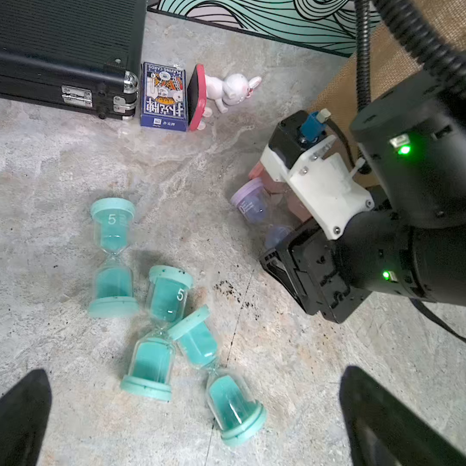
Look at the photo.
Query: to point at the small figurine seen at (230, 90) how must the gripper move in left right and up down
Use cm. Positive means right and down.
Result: (4.9, -4.8)
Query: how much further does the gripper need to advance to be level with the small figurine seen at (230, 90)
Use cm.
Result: 35.5
